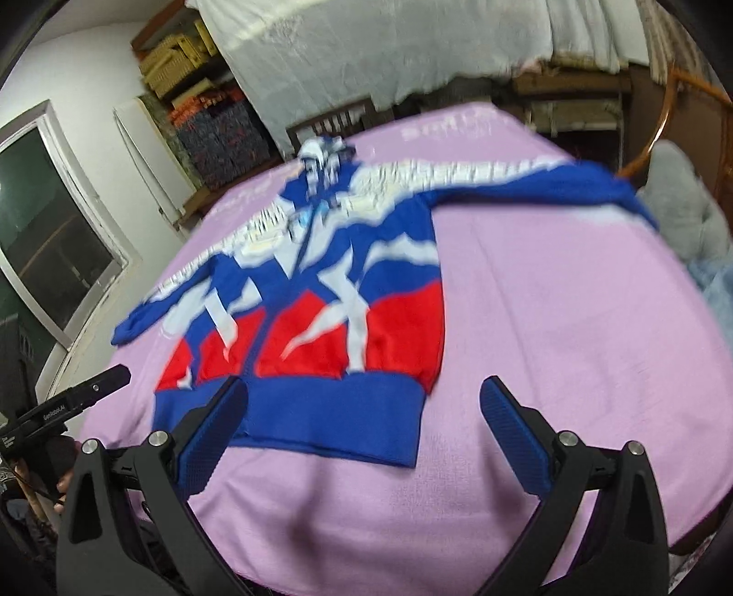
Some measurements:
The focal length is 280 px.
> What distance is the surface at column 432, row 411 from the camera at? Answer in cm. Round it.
About 17 centimeters
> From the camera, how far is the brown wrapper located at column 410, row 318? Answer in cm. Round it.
I can't spot any brown wrapper.
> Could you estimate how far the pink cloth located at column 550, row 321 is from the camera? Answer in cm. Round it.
About 17 centimeters
